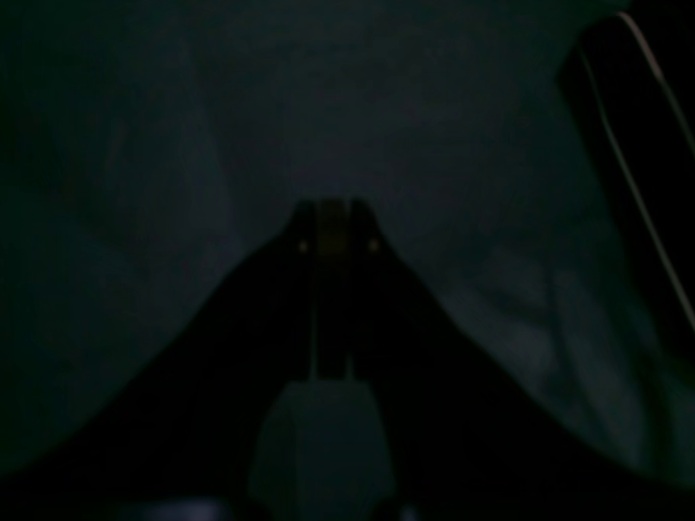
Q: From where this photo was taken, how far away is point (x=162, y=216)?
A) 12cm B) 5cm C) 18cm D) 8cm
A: C) 18cm
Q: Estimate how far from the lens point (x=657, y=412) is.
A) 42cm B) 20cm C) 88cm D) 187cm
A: B) 20cm
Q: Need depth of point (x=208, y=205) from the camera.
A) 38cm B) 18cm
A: B) 18cm
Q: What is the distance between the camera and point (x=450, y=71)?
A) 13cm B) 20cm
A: B) 20cm
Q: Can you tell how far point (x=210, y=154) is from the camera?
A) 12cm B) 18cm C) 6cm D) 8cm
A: B) 18cm
